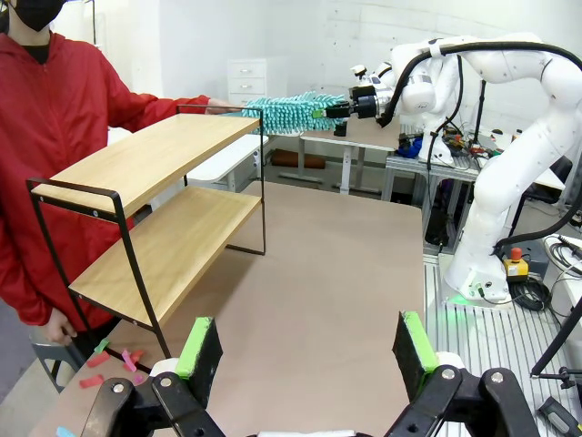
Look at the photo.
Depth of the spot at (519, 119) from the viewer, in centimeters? 289.1
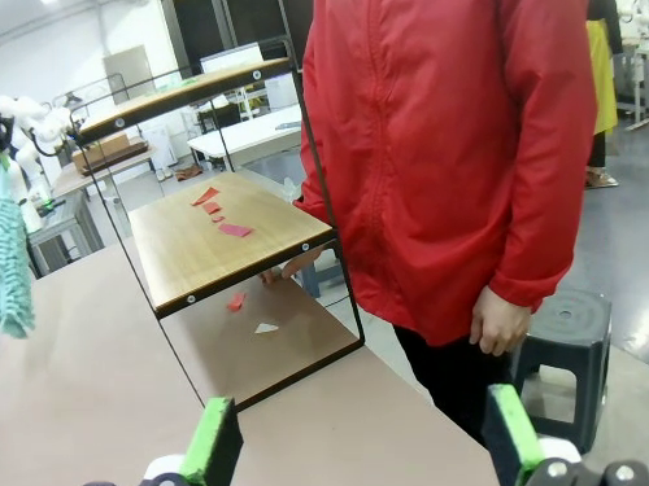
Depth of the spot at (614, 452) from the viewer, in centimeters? 104.1
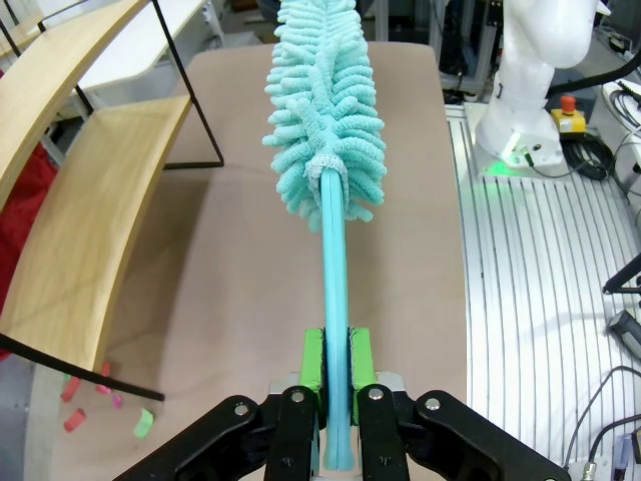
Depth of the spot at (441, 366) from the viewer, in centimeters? 42.8
